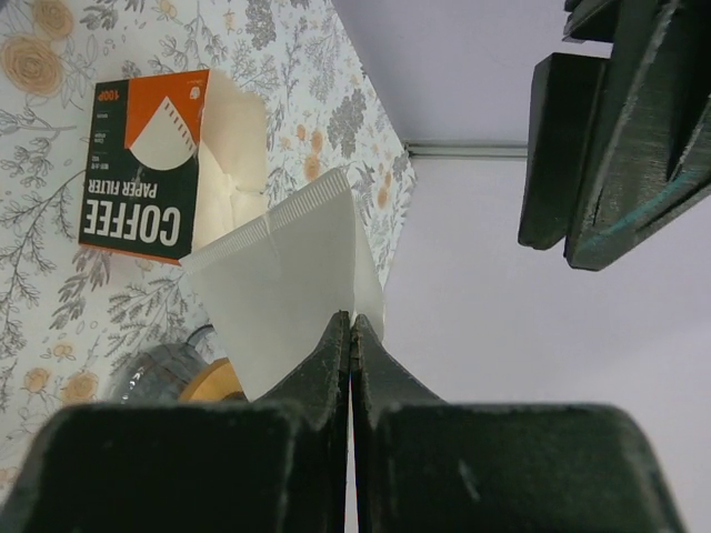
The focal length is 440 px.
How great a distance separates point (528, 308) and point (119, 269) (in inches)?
25.41

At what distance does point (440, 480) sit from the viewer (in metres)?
0.030

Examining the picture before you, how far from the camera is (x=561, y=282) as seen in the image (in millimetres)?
757

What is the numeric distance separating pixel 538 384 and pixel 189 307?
1.845ft

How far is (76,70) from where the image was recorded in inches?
13.07

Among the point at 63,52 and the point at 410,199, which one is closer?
the point at 63,52

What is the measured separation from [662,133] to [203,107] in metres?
0.257

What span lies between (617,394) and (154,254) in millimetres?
683

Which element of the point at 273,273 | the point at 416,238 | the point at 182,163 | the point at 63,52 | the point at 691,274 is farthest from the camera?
the point at 416,238

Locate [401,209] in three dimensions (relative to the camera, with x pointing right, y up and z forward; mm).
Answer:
(101, 124, 917)

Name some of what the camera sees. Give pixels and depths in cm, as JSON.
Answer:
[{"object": "coffee filter", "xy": [282, 300], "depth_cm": 16.7}]

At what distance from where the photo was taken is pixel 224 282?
17.2 centimetres

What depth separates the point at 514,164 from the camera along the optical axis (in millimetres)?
877

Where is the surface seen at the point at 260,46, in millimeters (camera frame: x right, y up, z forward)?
(-107, 256, 498)

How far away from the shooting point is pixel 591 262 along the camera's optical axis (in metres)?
0.136

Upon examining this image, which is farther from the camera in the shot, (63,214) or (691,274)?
(691,274)

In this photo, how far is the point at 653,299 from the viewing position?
68.8cm

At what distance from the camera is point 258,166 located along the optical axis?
1.146 ft
